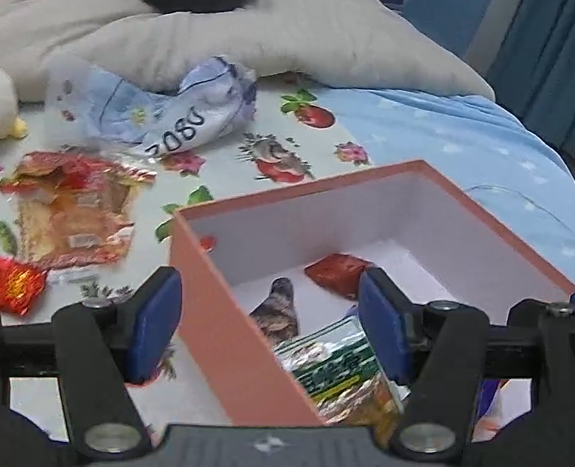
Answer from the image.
The camera is separated from point x=221, y=30 by 82.1 centimeters.
The distance separating point x=221, y=30 and point x=68, y=90 is roughly 29.8 centimeters.
Looking through the camera, point x=379, y=157 is about 78.8 centimeters away.
In camera coordinates, point x=452, y=252 has a depth of 58.2 centimeters.
Ranking point x=459, y=124 and point x=68, y=90 by depth, the farther comes out as point x=459, y=124.
Along the camera's viewing axis, point x=367, y=152 is 79.6 centimeters out.
The estimated distance from point x=567, y=355 to point x=379, y=157 is 72.4 centimeters.
